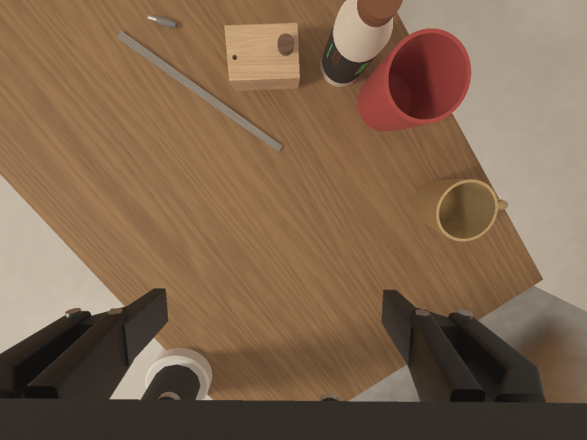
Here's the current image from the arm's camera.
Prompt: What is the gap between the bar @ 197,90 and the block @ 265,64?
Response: 0.021 metres.

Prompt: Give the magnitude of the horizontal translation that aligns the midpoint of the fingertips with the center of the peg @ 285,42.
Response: 0.184 metres.

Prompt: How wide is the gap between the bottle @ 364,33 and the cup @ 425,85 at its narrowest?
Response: 0.008 metres.

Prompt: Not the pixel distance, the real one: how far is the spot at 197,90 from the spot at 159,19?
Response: 0.081 metres.

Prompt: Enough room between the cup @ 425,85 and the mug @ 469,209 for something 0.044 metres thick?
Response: Yes.

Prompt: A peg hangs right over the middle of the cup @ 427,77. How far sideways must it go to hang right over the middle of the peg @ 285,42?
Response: 0.133 metres.

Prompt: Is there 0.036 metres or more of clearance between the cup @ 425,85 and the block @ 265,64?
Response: Yes.

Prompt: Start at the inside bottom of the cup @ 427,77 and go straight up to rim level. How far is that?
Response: 0.101 metres.

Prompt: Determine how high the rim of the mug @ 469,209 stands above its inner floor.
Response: 0.062 metres.

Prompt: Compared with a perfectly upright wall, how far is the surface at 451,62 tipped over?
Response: 1 deg.

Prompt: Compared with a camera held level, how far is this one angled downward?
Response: 78 deg.

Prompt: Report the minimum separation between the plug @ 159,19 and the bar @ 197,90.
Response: 0.028 metres.

